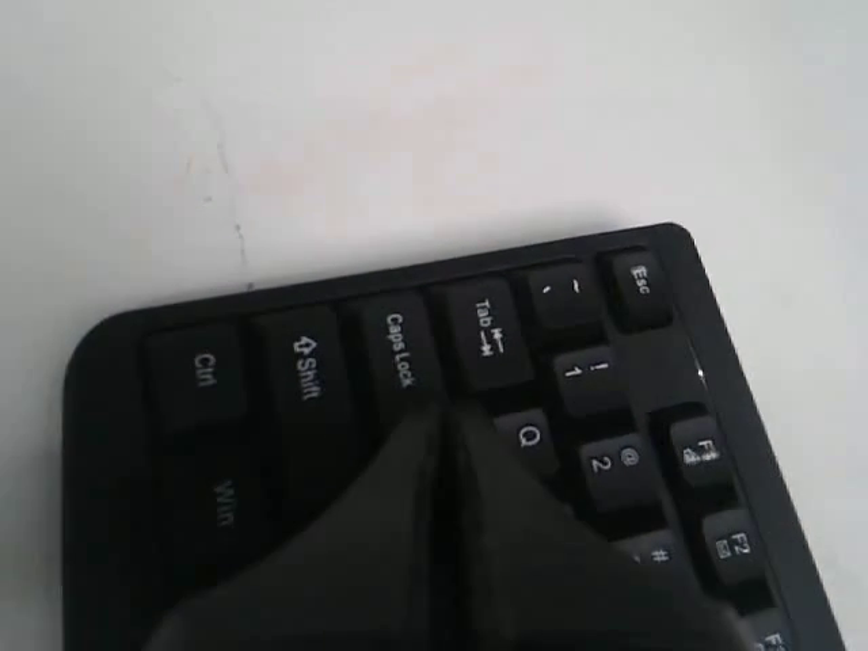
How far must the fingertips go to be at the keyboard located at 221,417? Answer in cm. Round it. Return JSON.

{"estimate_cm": 4}

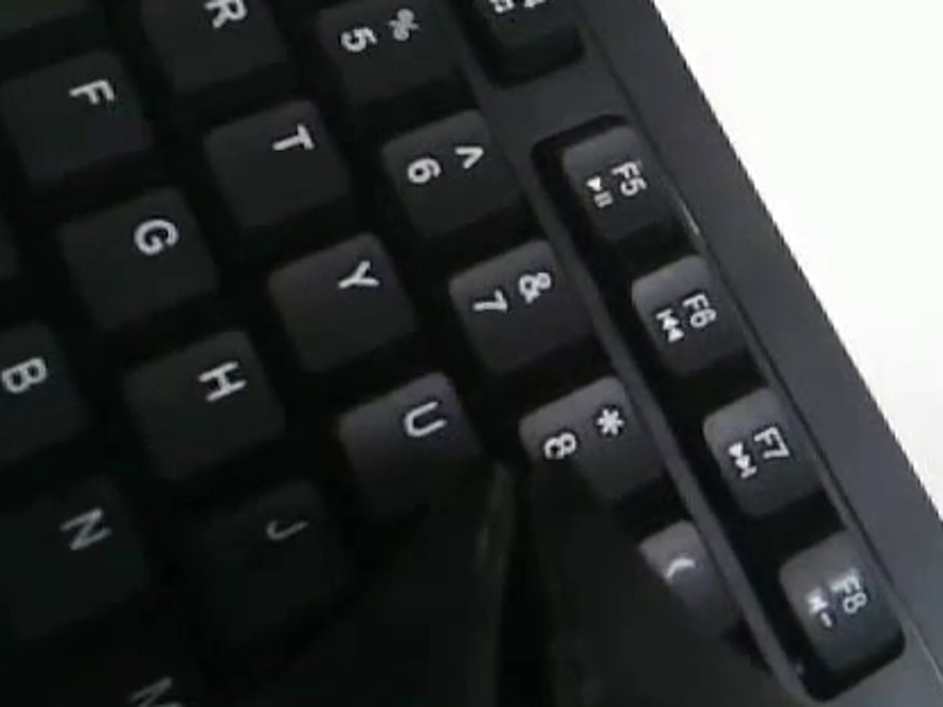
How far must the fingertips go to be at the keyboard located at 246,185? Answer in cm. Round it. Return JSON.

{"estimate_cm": 6}

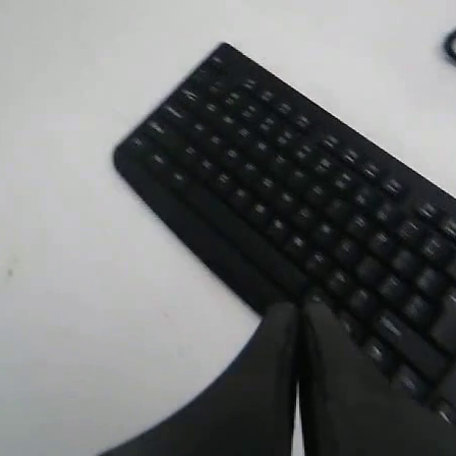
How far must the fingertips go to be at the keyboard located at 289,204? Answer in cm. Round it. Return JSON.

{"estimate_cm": 24}

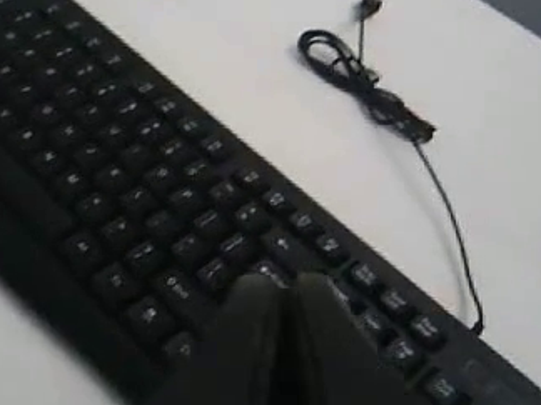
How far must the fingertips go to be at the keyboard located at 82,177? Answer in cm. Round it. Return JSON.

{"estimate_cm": 31}

